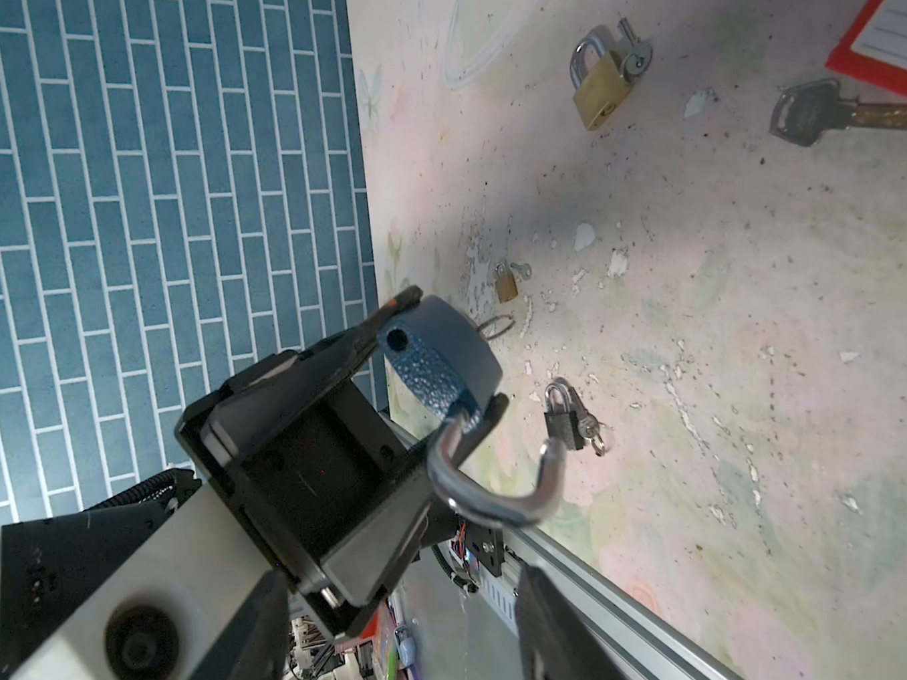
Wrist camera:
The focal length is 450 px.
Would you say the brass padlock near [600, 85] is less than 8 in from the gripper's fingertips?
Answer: no
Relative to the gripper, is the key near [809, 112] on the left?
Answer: no
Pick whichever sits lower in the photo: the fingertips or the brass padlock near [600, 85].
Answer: In the photo, the fingertips appear lower than the brass padlock near [600, 85].
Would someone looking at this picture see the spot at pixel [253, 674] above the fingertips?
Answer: No.
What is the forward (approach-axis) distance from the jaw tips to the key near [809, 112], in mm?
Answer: 154 mm more.
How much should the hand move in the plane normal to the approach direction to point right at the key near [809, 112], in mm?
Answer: The in-plane displacement from the gripper axis to the key near [809, 112] amounts to 183 mm to the right and 80 mm up.
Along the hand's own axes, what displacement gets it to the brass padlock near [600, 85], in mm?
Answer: It's 134 mm to the right, 90 mm up and 261 mm forward in the gripper's frame.
